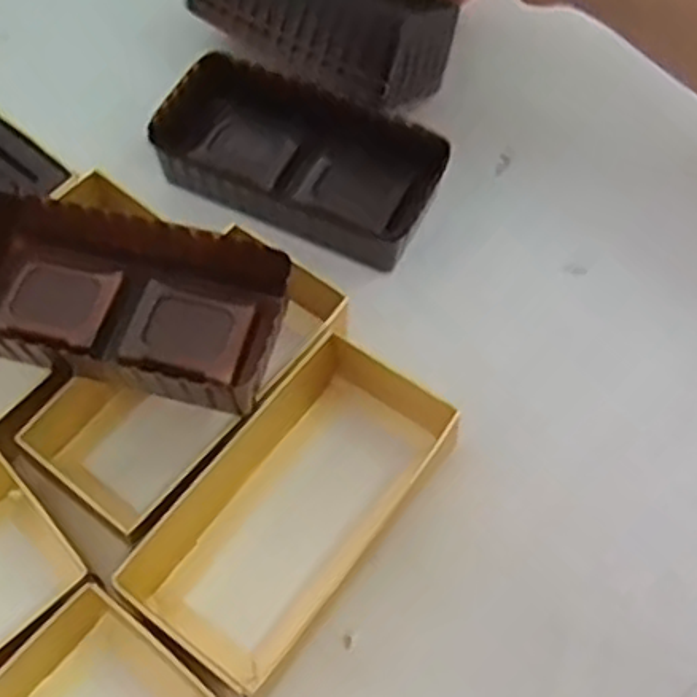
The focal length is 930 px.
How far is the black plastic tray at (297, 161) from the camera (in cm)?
38.5
